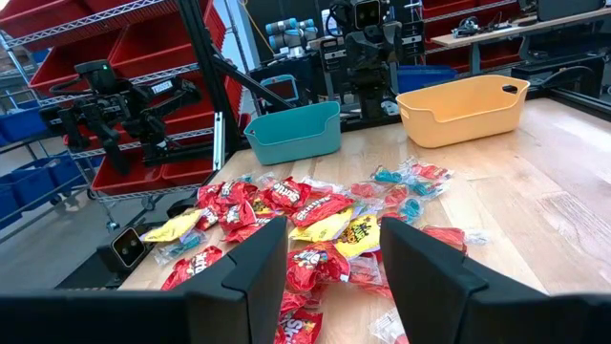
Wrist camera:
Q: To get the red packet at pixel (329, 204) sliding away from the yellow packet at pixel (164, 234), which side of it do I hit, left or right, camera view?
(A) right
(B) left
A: (B)
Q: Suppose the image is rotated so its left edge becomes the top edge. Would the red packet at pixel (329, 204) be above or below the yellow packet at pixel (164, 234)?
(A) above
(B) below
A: (B)
